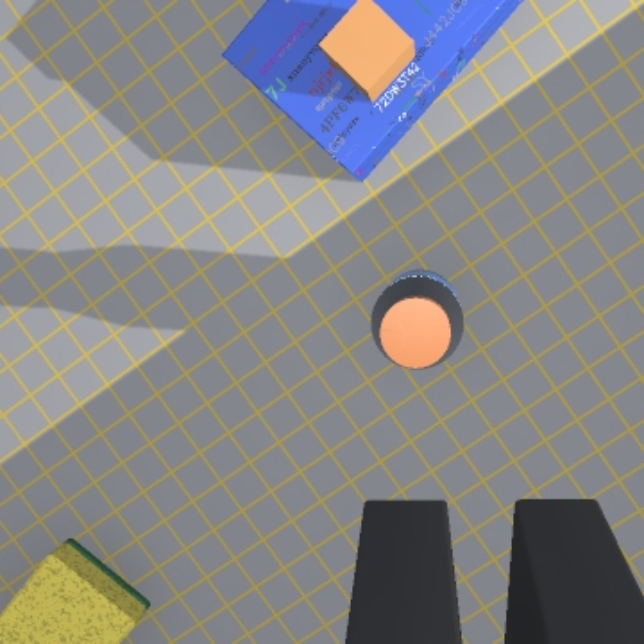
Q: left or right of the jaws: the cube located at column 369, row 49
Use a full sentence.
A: Measured against the claw, the cube located at column 369, row 49 lies left.
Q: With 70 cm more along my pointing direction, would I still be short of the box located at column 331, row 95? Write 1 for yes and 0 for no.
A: 0
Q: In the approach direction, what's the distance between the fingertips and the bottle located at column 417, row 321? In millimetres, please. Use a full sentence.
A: Along the gripper's pointing direction, the bottle located at column 417, row 321 lies ahead of the fingertips by 226 mm.
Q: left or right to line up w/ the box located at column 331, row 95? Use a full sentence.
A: To bring the tool in line with the box located at column 331, row 95, nudge it left.
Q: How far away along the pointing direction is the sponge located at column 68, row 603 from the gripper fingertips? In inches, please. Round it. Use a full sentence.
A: Moving straight along its axis, the tool tip reaches the level of the sponge located at column 68, row 603 after 11 in.
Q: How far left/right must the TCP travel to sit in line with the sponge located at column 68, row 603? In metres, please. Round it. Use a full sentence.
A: For the fingers to line up with the sponge located at column 68, row 603, the hand should shift 0.20 m to the left.
